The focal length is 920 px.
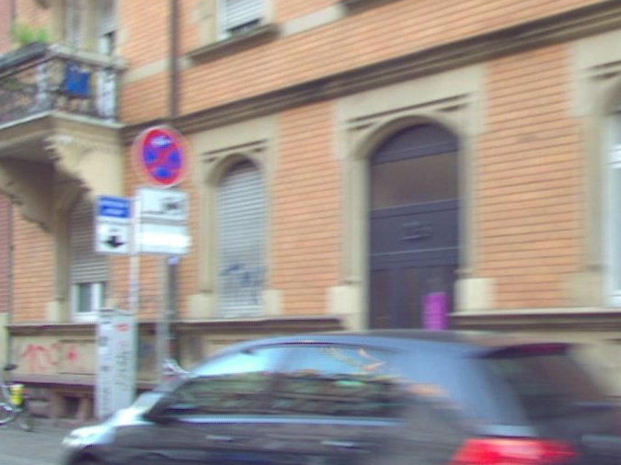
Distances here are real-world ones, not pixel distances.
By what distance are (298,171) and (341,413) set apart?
638 centimetres

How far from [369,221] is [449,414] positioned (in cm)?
606

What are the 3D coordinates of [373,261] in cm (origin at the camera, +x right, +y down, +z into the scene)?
(70, 31, 1001)

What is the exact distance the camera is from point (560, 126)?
8229 millimetres

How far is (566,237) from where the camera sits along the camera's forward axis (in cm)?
808

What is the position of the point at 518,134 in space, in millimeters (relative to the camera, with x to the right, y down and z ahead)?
(1946, -886, 8508)

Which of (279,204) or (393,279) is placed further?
(279,204)

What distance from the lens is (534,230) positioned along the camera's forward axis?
326 inches

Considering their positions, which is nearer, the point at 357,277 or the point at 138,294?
the point at 357,277

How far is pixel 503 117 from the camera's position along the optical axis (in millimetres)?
8690

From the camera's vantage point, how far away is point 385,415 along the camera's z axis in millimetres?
4294

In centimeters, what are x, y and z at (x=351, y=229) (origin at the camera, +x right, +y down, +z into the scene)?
(48, -3, 1011)

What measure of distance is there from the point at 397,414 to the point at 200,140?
824 cm

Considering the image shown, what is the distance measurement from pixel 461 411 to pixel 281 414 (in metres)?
1.15

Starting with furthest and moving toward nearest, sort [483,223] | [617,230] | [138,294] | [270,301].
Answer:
[138,294] → [270,301] → [483,223] → [617,230]

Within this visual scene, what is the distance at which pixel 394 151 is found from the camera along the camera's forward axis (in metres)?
9.99

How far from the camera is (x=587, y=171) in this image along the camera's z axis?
26.2 feet

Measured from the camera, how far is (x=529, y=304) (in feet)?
27.1

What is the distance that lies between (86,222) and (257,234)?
3877 millimetres

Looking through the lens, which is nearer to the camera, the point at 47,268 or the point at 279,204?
the point at 279,204

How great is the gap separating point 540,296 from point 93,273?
788cm

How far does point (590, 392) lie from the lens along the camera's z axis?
4424 mm

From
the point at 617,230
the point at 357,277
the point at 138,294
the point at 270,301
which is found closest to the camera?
the point at 617,230
